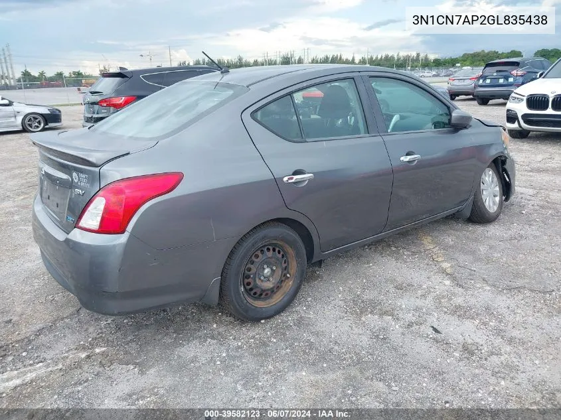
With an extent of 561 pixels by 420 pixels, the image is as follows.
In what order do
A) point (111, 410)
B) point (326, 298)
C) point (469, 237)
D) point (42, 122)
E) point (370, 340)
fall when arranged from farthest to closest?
point (42, 122)
point (469, 237)
point (326, 298)
point (370, 340)
point (111, 410)

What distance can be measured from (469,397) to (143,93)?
26.2 ft

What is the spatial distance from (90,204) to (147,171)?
1.15 feet

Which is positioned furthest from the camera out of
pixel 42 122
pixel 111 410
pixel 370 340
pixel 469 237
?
pixel 42 122

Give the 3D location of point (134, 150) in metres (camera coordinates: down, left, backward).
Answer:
(-0.34, 0.82, -2.55)

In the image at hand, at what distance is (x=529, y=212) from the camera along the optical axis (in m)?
5.05

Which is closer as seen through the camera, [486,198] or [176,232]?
[176,232]

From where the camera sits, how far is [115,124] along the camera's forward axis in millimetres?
3299

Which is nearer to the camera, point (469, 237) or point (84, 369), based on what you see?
point (84, 369)

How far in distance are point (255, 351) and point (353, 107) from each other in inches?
75.4

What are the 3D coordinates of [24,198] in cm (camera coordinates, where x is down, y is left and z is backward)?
(-15, 341, -605)

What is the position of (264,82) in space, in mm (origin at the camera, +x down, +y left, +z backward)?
(-866, 108, -3086)

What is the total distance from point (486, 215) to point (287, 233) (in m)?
2.61

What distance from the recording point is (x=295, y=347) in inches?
110

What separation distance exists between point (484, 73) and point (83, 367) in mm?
17158

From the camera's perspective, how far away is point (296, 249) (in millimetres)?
3098

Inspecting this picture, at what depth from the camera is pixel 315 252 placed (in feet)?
10.7

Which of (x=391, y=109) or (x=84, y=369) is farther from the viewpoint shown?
(x=391, y=109)

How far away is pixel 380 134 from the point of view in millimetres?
3506

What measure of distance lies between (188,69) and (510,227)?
698cm

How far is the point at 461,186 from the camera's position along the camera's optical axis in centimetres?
420

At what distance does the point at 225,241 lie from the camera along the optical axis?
8.71 feet

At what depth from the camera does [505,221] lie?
481 centimetres
